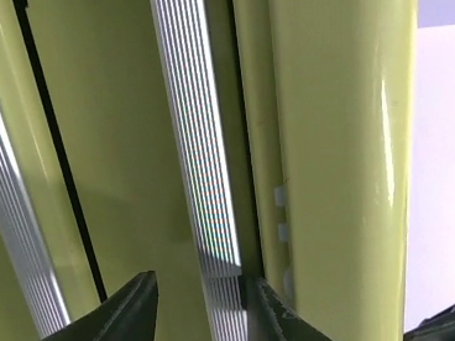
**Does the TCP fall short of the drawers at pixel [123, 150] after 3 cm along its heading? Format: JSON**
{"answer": false}

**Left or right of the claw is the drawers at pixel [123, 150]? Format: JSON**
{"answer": "left"}

